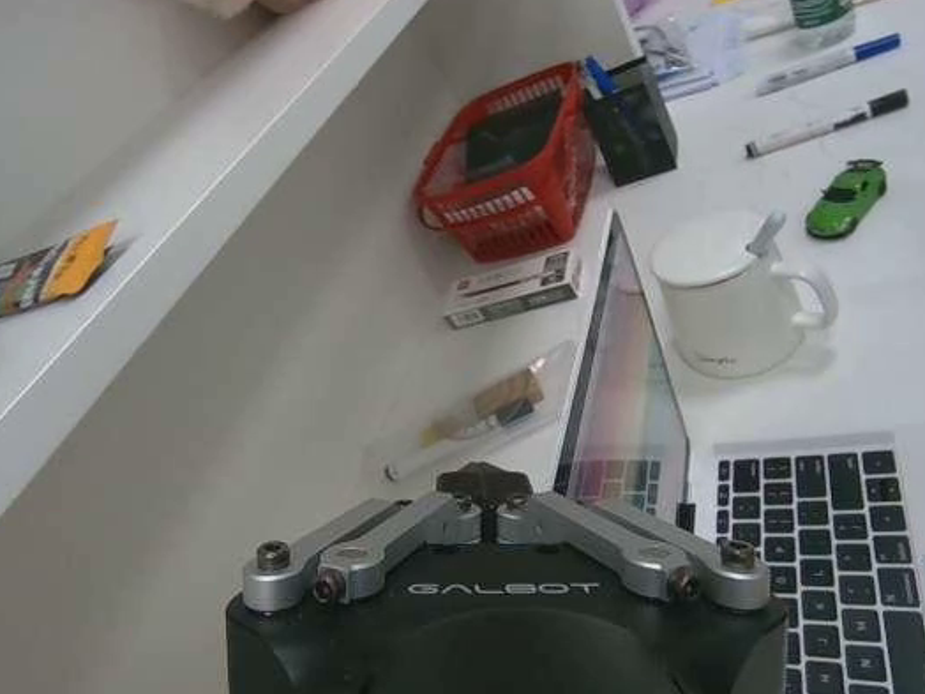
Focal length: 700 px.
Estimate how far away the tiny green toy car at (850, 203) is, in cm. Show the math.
Actual size ≈ 3.8 cm
Edges: (830, 186), (865, 215)
Size in pixels = √((865 - 830)² + (215 - 186)²) = 45 px
Distance = focal length · actual size / size in pixels = 700 · 3.8 / 45 = 59.1 cm
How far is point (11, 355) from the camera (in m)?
0.226
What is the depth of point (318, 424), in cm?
61.9
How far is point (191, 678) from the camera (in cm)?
47.6
